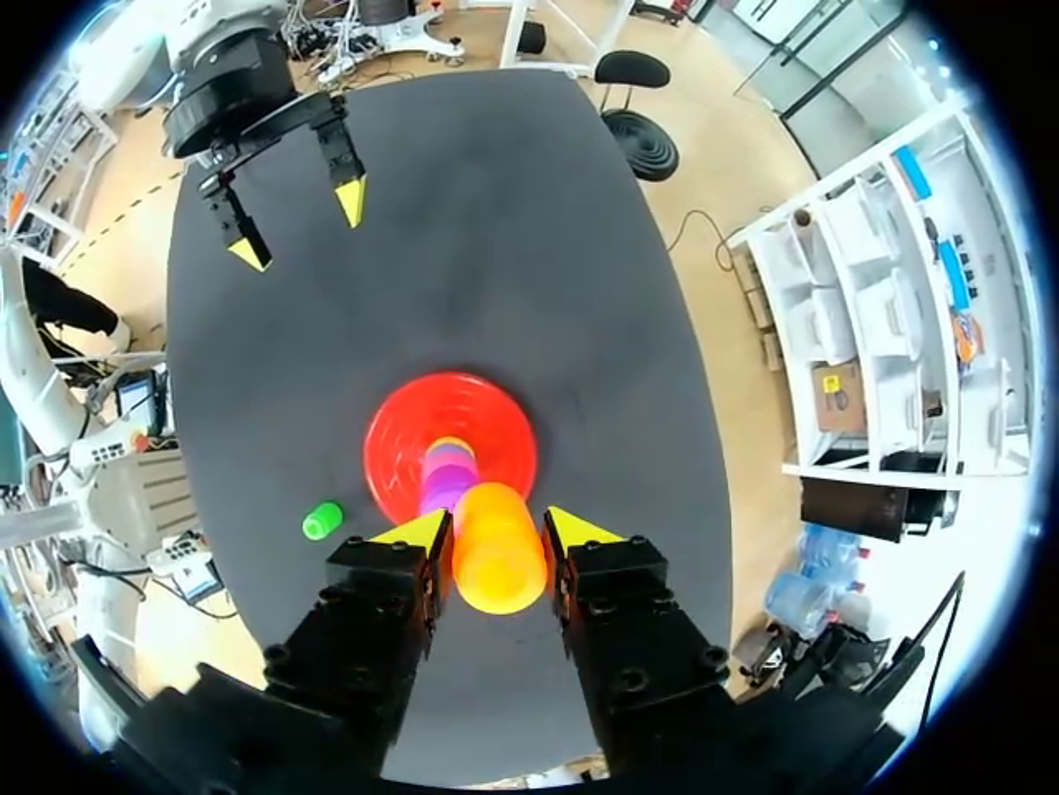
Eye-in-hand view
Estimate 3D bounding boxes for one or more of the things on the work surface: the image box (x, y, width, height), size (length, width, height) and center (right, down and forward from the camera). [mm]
green cup: [303, 502, 41, 40]; [30, 26, 54]; [-196, 122, 286] mm

